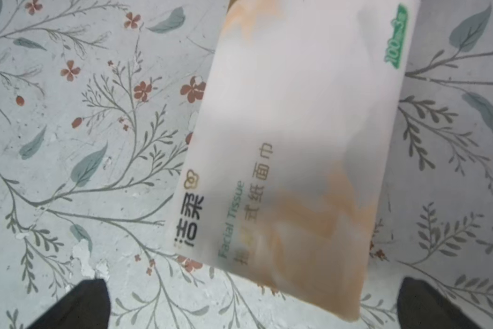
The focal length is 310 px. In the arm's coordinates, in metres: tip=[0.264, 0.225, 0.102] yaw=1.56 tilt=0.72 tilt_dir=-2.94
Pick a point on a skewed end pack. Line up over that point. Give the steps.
Skewed end pack: at (273, 205)
Going straight down, the gripper lands at: (268, 276)
Offset right in the image ~ 0.003 m
Offset up in the image ~ 0.026 m
Image right, in the arm's axes = (cos(yaw), sin(yaw)) = (cos(1.56), sin(1.56)) = (0.011, 1.000)
Image up, in the arm's axes = (-sin(yaw), cos(yaw)) = (-1.000, 0.011)
Move = offset right * image right + offset up * image up = 0.003 * (0.011, 1.000) + 0.026 * (-1.000, 0.011) = (-0.026, 0.003) m
New position = tip + move = (0.264, 0.225) + (-0.026, 0.003) = (0.238, 0.228) m
Distance to move = sqrt((-0.026)**2 + 0.003**2) = 0.026 m
Lined up to begin with (within 0.02 m)? 0.026 >= 0.02, so no
